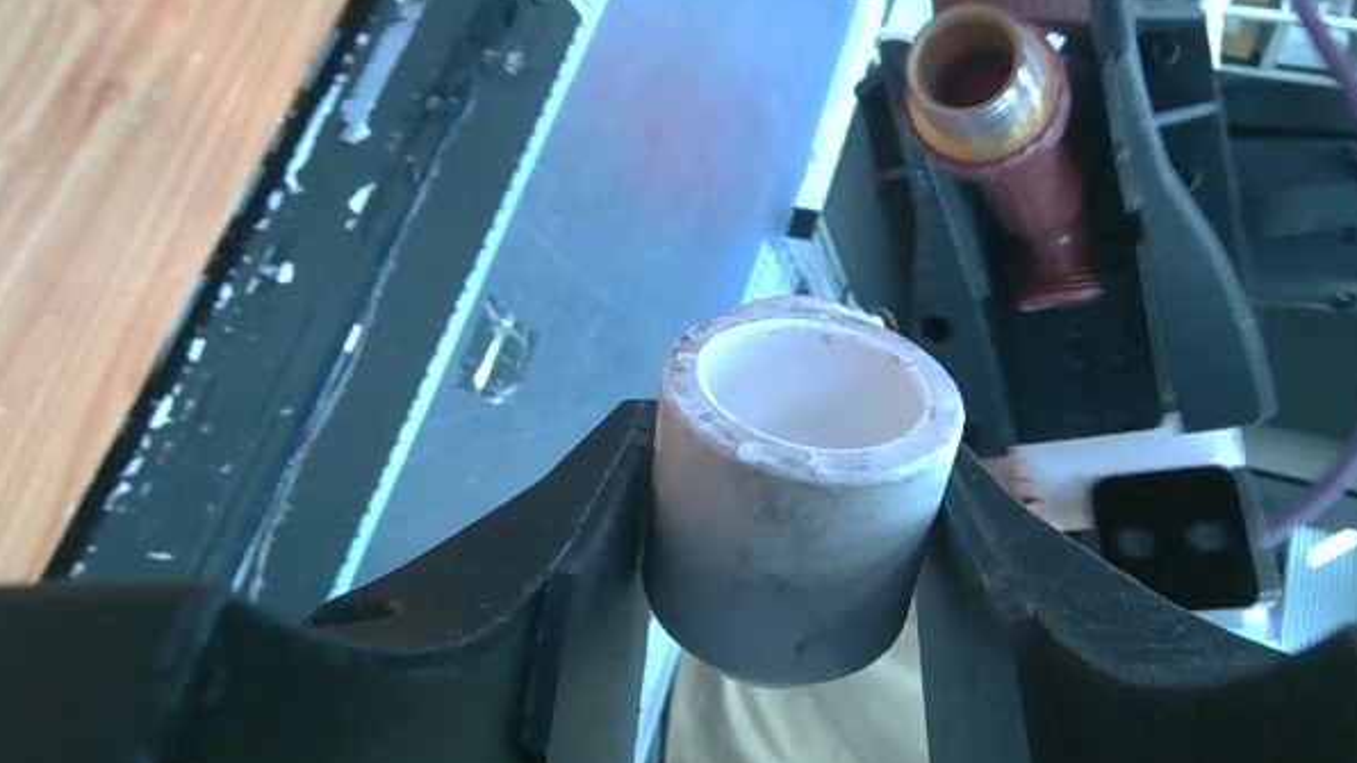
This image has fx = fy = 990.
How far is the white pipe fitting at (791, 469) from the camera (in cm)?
11.9
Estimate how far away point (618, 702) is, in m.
0.099
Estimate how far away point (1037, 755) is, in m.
0.059
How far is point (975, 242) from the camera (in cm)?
21.8
